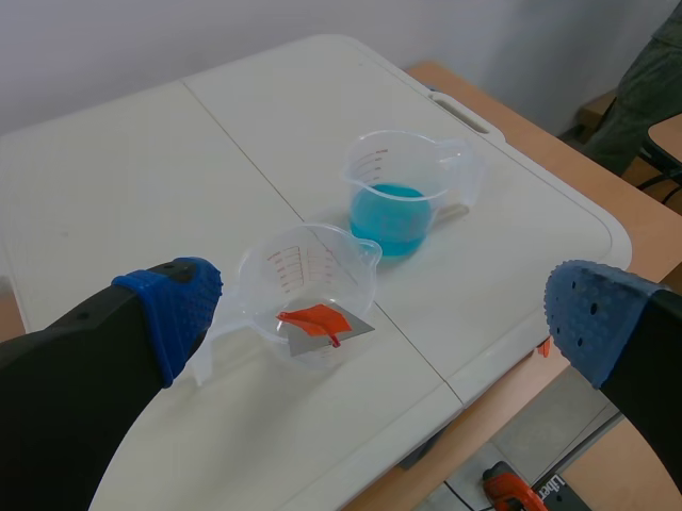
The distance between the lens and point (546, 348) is 58.3 cm.
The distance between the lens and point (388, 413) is 30.6 cm.
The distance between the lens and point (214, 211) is 42.3 cm.
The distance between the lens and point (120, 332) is 7.8 cm.
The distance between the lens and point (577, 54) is 142.8 cm.
